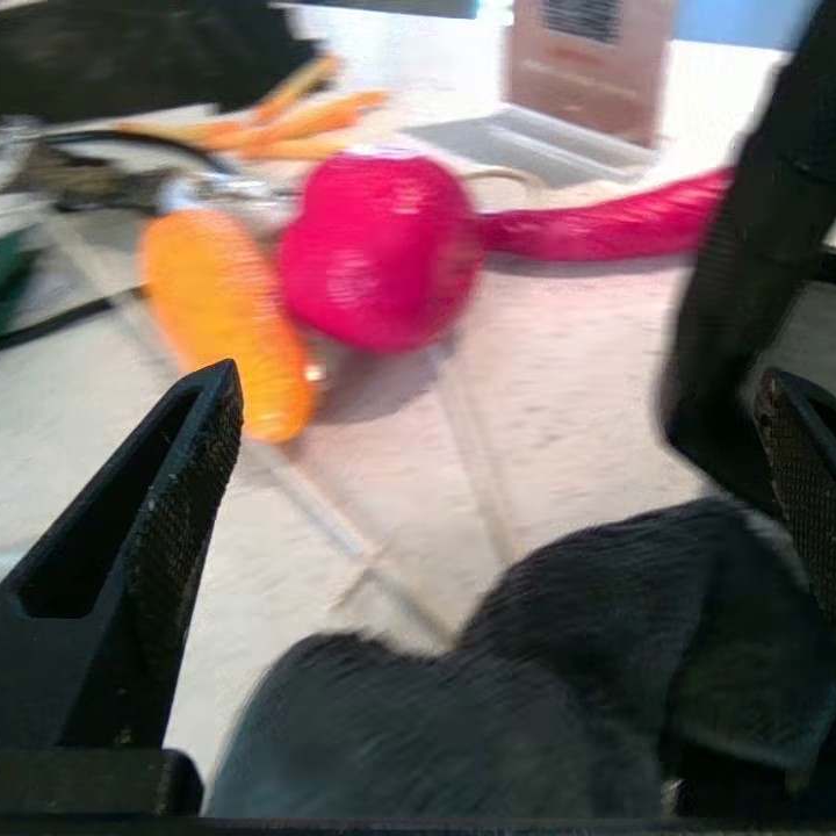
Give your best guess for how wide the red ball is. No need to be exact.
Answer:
68 millimetres
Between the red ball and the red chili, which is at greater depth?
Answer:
the red chili
